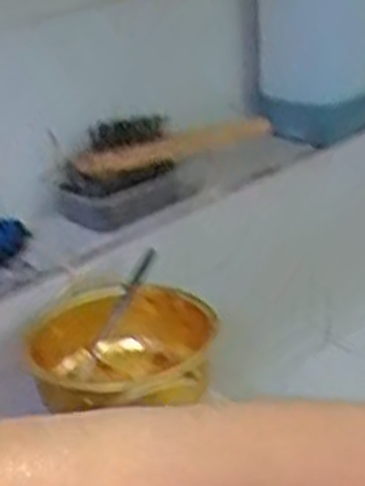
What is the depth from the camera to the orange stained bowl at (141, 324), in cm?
85.1
